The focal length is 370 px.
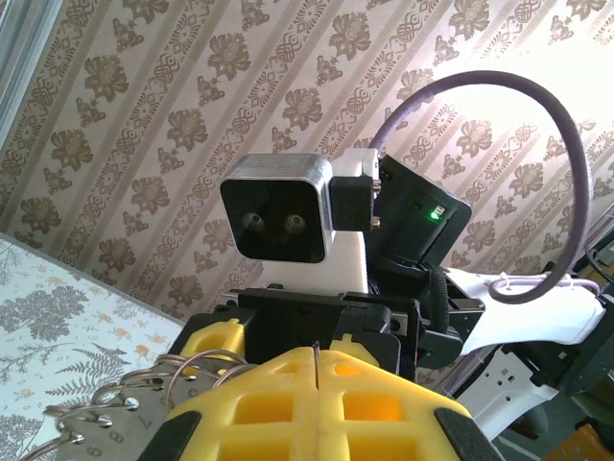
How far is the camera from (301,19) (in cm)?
57.4

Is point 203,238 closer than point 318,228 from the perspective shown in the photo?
No

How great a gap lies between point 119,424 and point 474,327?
25.8 centimetres

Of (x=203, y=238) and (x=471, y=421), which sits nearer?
(x=471, y=421)

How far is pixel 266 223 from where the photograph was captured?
15.5cm

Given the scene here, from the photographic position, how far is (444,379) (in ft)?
2.824

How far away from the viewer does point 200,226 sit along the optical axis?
0.680 meters

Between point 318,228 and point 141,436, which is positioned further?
point 318,228

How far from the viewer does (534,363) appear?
0.419 m

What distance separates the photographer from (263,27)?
57.4cm

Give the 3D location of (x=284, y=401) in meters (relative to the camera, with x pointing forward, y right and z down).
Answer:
(0.070, -0.005, 0.032)

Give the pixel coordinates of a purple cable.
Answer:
(548, 99)

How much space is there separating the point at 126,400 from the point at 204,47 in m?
0.579

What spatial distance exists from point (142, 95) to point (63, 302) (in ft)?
1.116

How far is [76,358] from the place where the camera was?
488mm

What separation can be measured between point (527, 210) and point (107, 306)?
2.549ft

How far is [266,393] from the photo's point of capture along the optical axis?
0.233ft

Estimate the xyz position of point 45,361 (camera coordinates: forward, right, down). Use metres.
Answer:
(0.461, -0.330, 0.162)
